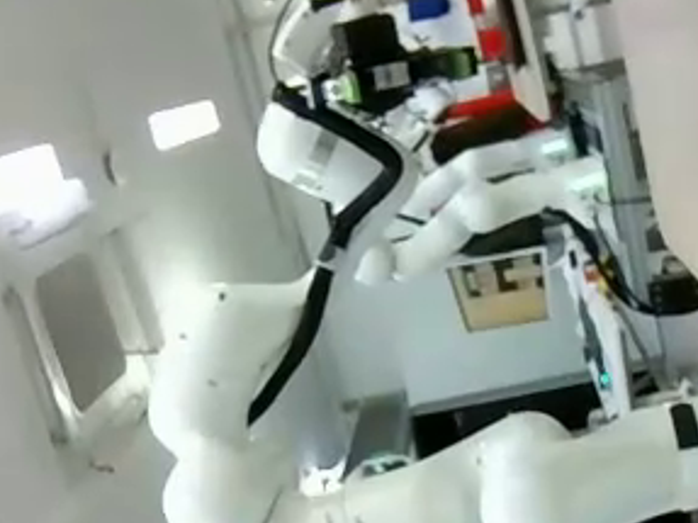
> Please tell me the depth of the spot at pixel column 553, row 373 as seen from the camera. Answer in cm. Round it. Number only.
549
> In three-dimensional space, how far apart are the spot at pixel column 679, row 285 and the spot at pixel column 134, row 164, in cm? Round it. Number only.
251
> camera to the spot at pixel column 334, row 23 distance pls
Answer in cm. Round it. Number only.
82
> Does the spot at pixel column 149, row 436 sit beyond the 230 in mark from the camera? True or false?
False.
